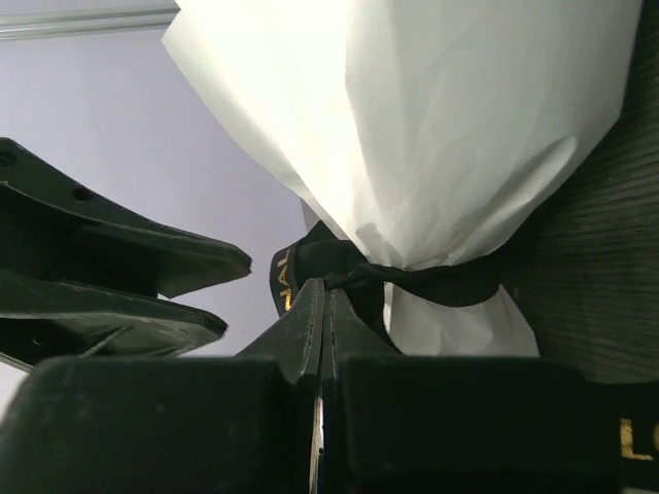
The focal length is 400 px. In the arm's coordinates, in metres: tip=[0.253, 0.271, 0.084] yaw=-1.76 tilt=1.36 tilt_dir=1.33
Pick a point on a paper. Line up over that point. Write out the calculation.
Paper: pixel (422, 120)
Going straight down, the gripper lands at: (503, 264)
Error right in the image ≈ 0.011 m (measured parallel to the ground, though from here the point appears left of the landing spot)
Error up in the image ≈ 0.075 m
Image right, in the arm's axes = (cos(yaw), sin(yaw)) = (cos(-1.76), sin(-1.76)) = (-0.188, -0.982)
Image up, in the arm's axes = (-sin(yaw), cos(yaw)) = (0.982, -0.188)
Move = error right * image right + error up * image up = 0.011 * (-0.188, -0.982) + 0.075 * (0.982, -0.188) = (0.072, -0.025) m
New position = tip + move = (0.253, 0.271) + (0.072, -0.025) = (0.325, 0.246) m
Distance to move = sqrt(0.072^2 + (-0.025)^2) = 0.076 m
Lined up before moving (within 0.02 m)? 0.076 >= 0.02, so no
